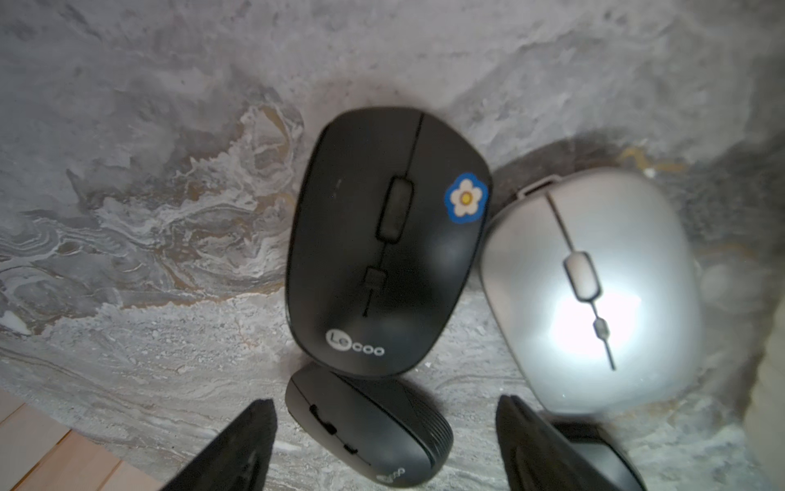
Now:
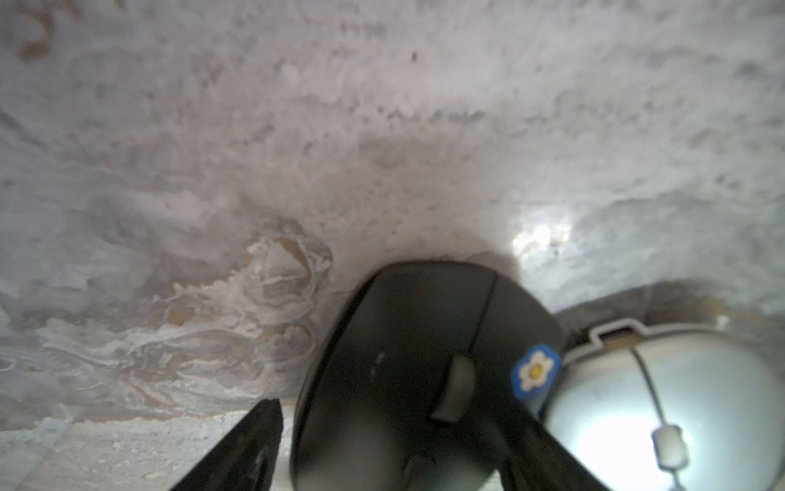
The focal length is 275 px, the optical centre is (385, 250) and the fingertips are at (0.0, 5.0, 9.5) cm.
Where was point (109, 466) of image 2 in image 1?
[150, 358]
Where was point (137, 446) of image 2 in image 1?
[170, 335]
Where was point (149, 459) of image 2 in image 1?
[180, 350]
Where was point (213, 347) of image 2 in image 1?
[222, 223]
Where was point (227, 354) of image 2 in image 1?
[233, 230]
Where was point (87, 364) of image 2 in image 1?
[132, 245]
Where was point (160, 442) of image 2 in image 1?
[188, 330]
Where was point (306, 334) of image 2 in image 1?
[291, 204]
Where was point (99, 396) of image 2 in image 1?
[141, 279]
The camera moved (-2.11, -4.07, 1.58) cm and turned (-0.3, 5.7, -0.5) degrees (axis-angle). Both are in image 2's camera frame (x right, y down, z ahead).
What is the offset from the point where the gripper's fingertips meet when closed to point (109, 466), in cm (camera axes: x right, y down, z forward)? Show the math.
Match in image 1: (150, 358)
Lens distortion: small
Corrected for the turn = (150, 358) rotated by (0.3, -5.7, 0.5) degrees = (98, 365)
Shift in y = 365 - 466 = -101 px
Pixels from centre = 365 - 250 = 115 px
Depth = (focal length * move down - pixels from centre * move ahead) / shift = (275 * (-4.07) - 115 * 1.58) / (-101) = (-1119.25 - 181.7) / (-101) = -1300.95 / (-101) = 12.9 cm
Right of the camera: about -13.0 cm
Down from the camera: about 9.5 cm
Offset = (right, down, depth) - fingertips = (-13.0, 9.5, 12.9) - (0.0, 5.0, 9.5) = (-13.0, 4.5, 3.4) cm
Would the fingertips close on that exact spot? no
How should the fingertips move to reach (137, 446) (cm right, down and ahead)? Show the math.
Match in image 1: (170, 335)
Lens distortion: small
Corrected for the turn = (170, 335) rotated by (0.3, -5.7, 0.5) degrees = (122, 339)
Shift in y = 339 - 446 = -107 px
Pixels from centre = 339 - 250 = 89 px
Depth = (focal length * move down - pixels from centre * move ahead) / shift = (275 * (-4.07) - 89 * 1.58) / (-107) = (-1119.25 - 140.62) / (-107) = -1259.87 / (-107) = 11.8 cm
Right of the camera: about -10.7 cm
Down from the camera: about 7.9 cm
Offset = (right, down, depth) - fingertips = (-10.7, 7.9, 11.8) - (0.0, 5.0, 9.5) = (-10.7, 2.9, 2.3) cm
Would the fingertips close on that exact spot? no
